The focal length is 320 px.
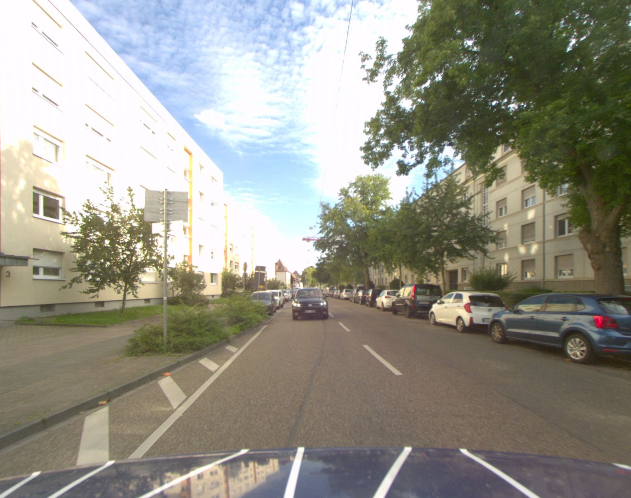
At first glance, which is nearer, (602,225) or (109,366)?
(109,366)

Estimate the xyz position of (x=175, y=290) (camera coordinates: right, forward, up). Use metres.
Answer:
(-11.28, 24.64, -3.31)

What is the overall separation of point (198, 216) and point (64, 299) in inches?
714

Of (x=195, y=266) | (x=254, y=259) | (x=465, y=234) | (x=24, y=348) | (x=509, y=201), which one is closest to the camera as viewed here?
(x=24, y=348)

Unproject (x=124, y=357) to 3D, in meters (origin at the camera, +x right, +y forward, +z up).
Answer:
(-4.61, 7.14, -2.61)

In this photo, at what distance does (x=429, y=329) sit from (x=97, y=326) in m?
13.2

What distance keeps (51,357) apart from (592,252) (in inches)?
653

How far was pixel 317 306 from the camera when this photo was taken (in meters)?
16.3

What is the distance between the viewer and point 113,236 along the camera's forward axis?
1473 centimetres

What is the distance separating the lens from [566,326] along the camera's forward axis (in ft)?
22.1

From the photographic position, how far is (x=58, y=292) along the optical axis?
14509 mm

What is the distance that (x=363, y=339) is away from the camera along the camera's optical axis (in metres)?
9.68

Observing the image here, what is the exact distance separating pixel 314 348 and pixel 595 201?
35.6 feet

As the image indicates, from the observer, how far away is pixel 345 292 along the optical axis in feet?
144

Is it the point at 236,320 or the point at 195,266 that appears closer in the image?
the point at 236,320

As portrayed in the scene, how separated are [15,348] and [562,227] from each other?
31.4 metres

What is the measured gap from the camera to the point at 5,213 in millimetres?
12423

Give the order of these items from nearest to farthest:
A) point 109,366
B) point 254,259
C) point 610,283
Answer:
point 109,366 < point 610,283 < point 254,259

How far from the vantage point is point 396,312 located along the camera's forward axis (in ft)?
61.3

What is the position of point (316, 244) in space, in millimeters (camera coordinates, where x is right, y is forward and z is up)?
(-12, 50055, 565)

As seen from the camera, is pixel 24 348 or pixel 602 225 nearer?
pixel 24 348

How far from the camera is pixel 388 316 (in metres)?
17.1

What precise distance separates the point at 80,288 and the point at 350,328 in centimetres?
1419
